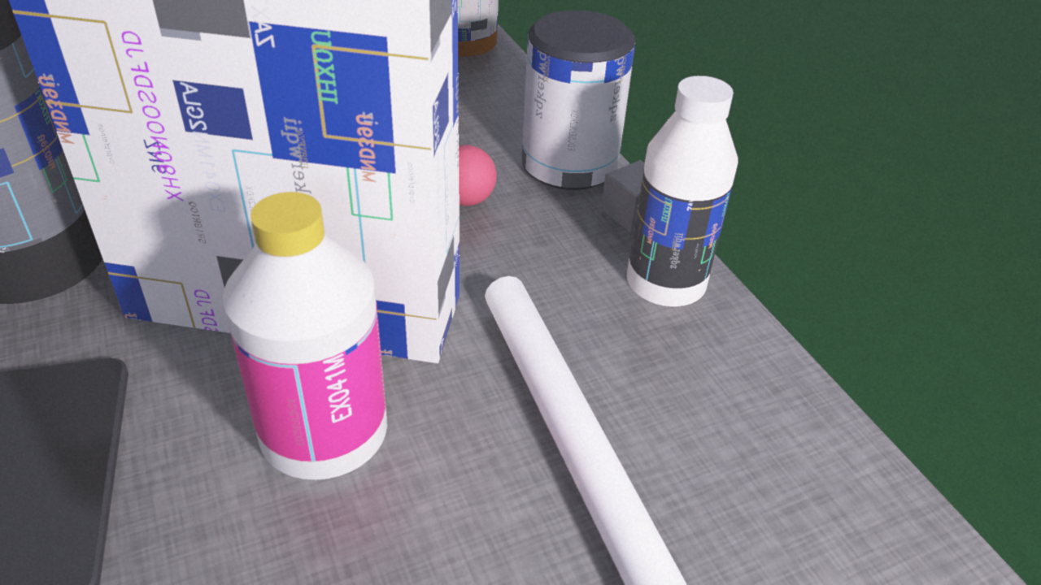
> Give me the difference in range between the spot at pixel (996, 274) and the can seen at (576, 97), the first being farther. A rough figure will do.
Close to 1507 millimetres.
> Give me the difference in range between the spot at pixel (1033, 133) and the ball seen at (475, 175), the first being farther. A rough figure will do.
Close to 2001 millimetres.
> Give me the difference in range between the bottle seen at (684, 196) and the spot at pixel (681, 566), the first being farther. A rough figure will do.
Close to 81 millimetres.
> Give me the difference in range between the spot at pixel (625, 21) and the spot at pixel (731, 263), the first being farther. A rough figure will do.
Close to 968 millimetres.
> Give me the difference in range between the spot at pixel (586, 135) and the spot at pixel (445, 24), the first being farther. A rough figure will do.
Close to 207 millimetres.
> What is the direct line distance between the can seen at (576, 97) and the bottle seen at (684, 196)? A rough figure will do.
About 132 millimetres, straight-line.
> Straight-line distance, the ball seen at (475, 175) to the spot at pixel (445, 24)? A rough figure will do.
About 199 millimetres, straight-line.
